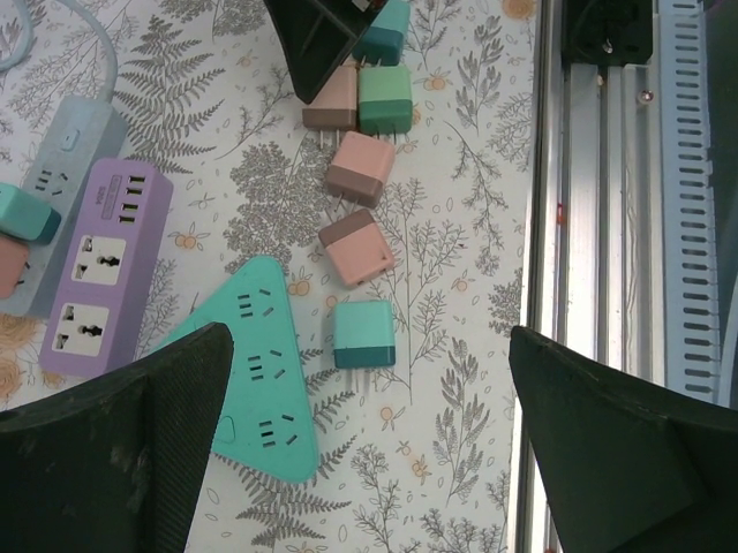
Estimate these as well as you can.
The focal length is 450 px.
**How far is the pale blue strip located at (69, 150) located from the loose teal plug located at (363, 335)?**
roughly 0.263 m

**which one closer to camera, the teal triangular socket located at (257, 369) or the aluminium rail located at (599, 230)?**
the teal triangular socket

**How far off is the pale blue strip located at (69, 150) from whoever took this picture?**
roughly 0.338 m

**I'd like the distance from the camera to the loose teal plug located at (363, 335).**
roughly 0.303 m

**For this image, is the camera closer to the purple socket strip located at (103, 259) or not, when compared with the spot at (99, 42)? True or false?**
true

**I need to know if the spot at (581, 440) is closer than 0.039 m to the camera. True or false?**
false

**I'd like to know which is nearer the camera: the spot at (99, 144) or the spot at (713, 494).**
the spot at (713, 494)

